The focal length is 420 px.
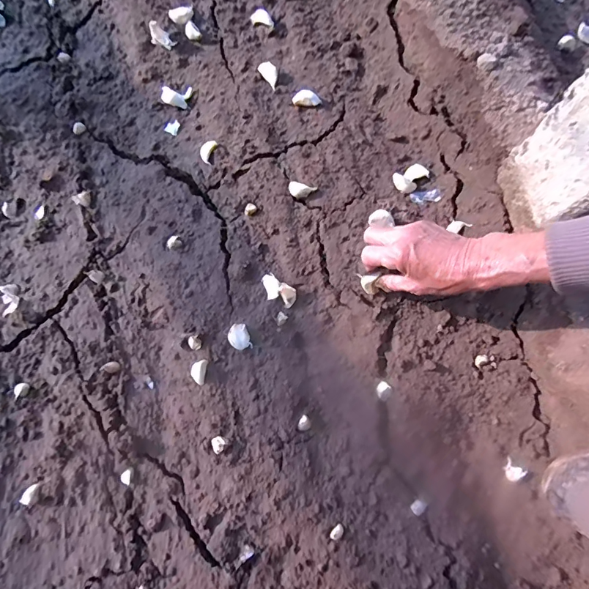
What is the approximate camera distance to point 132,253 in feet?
1.88

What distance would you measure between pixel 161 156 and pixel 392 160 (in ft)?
1.08

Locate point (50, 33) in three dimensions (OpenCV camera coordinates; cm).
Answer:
(-39.5, -42.3, 67.7)

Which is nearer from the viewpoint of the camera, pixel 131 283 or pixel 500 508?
pixel 500 508

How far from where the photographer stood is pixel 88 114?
64.3cm

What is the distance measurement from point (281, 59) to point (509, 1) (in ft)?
1.12

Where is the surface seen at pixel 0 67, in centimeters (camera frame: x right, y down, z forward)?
(-46.2, -35.7, 65.7)

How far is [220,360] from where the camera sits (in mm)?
533

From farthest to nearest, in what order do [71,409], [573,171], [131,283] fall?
[131,283] > [71,409] > [573,171]

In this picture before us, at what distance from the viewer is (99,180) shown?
60.9 centimetres

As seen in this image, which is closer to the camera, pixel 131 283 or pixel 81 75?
pixel 131 283

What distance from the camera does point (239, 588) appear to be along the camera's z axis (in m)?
0.46

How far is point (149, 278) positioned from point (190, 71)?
0.34 meters

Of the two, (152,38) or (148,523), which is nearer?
(148,523)

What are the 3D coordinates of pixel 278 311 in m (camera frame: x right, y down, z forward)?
(-0.021, 0.022, 0.541)

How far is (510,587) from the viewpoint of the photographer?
1.544 feet

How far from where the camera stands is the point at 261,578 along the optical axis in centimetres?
46.3

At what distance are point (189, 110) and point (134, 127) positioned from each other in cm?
8.7

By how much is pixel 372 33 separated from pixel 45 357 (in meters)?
0.66

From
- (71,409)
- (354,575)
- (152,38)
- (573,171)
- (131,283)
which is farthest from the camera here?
(152,38)

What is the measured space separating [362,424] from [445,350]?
0.14 m

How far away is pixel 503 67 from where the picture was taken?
21.73 inches

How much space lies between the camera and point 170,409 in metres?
0.52
